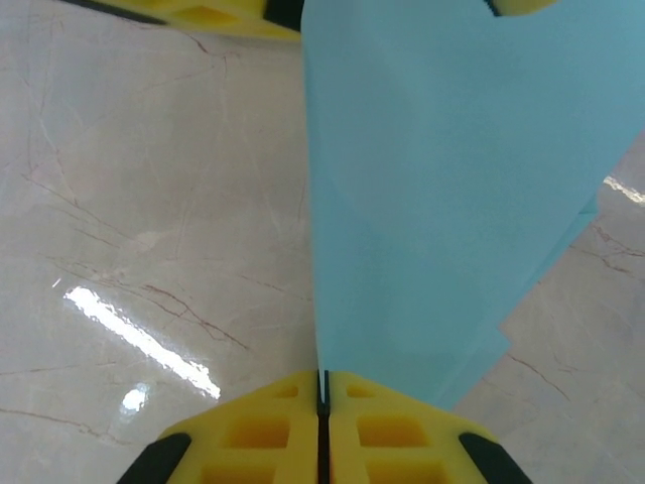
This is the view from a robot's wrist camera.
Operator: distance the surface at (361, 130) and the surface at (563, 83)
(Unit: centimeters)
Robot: Estimated: 5.6 centimeters.
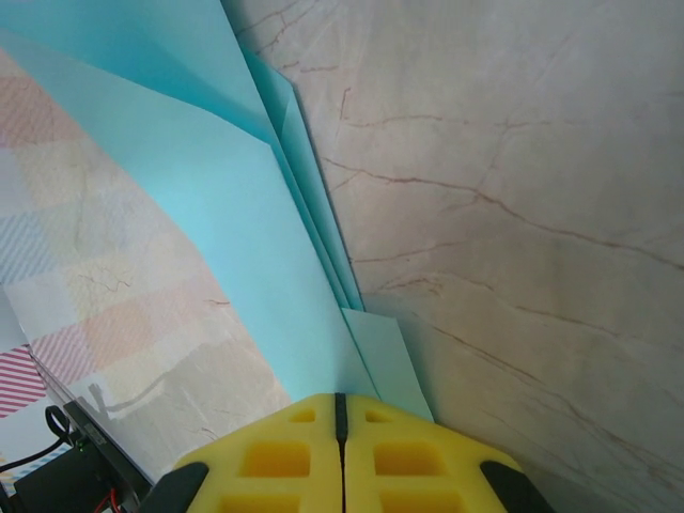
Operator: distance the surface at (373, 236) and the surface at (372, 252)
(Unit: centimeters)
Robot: Estimated: 0.3 centimeters.
